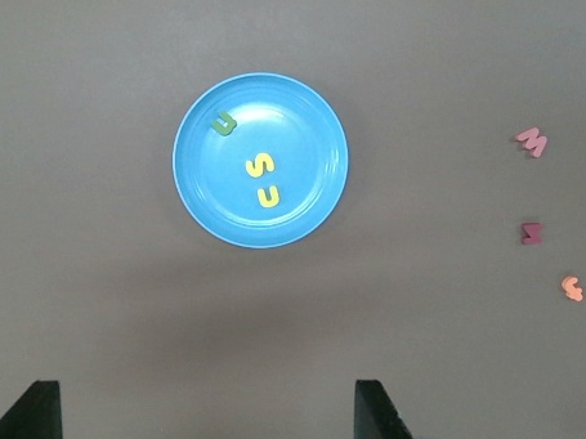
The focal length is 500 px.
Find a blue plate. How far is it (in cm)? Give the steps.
Location: (260, 151)
Opposite edges: (173, 160), (347, 160)
Size in pixels = 347 - 173 = 174 px
Actual size ≈ 19.6 cm
Distance = focal length * actual size / size in pixels = 500 * 19.6 / 174 = 56.3 cm
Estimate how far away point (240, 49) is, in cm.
56.8
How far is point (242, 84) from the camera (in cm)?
55.6
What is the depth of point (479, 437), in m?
0.636
